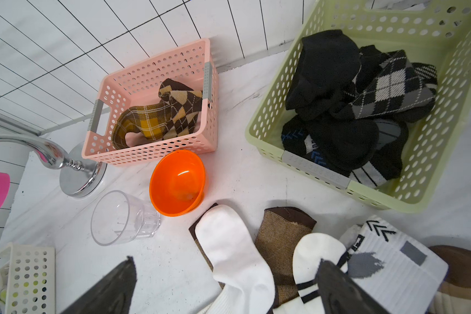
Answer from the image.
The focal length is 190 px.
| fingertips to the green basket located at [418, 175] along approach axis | 11.9 cm |
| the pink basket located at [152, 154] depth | 38.6 cm |
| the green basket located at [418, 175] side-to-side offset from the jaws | 21.4 cm right |
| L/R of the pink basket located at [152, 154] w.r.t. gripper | Left |
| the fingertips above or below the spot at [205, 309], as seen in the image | Above |
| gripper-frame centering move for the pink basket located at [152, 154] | 15.7 cm left, 6.6 cm down |
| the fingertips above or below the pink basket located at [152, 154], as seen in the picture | Below |
